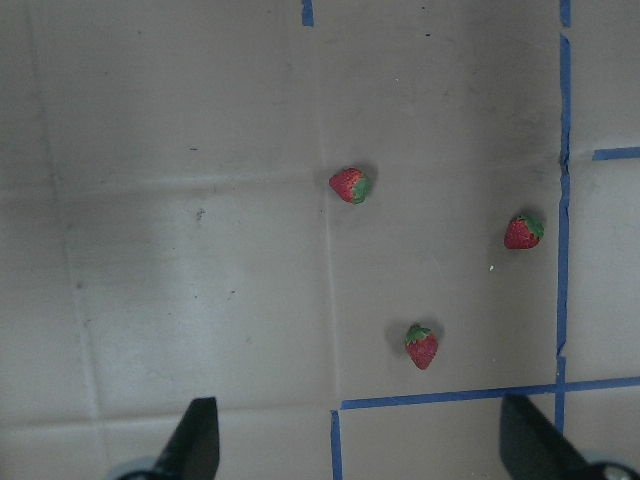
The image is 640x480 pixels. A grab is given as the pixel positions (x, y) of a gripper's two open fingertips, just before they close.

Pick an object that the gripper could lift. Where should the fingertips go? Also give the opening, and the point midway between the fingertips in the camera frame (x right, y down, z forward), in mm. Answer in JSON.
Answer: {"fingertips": [[397, 333], [439, 356]], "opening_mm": 50, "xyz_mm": [97, 105, 467]}

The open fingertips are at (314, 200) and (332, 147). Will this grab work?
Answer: No

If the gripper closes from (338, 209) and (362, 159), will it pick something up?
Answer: Yes

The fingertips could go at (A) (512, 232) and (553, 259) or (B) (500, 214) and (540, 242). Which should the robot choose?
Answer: B

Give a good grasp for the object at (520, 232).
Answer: [[508, 259], [529, 205]]

